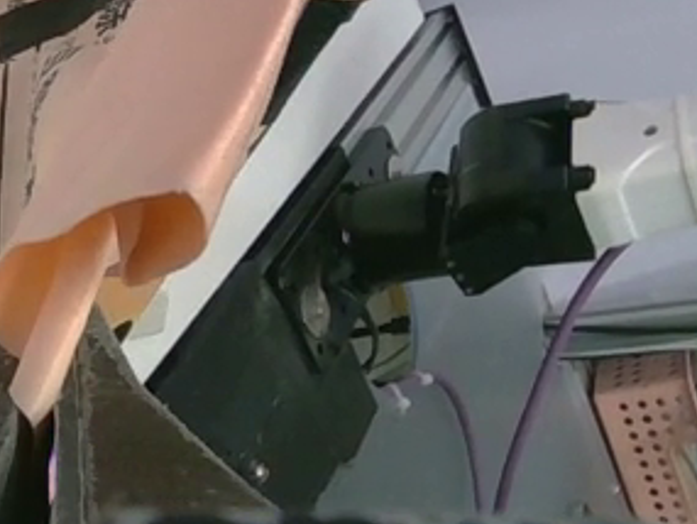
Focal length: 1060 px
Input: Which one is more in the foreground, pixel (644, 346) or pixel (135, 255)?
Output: pixel (135, 255)
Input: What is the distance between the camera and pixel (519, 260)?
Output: 597 mm
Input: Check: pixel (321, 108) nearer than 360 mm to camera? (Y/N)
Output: N
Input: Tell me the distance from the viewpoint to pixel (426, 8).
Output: 901 mm
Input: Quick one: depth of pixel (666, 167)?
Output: 559 mm
